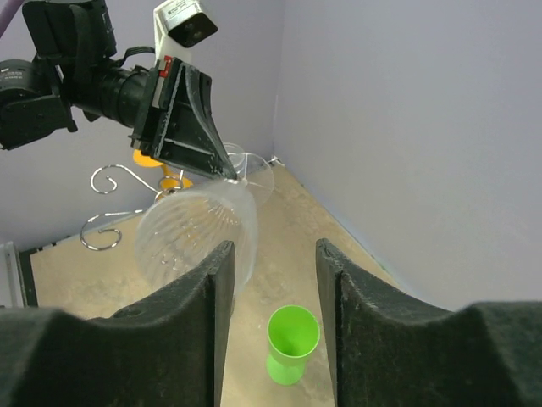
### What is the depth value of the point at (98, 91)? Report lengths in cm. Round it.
34 cm

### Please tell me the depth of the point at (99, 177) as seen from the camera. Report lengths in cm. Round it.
80 cm

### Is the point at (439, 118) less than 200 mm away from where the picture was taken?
no

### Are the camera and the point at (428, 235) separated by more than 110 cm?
no

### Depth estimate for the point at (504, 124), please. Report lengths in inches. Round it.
19 in

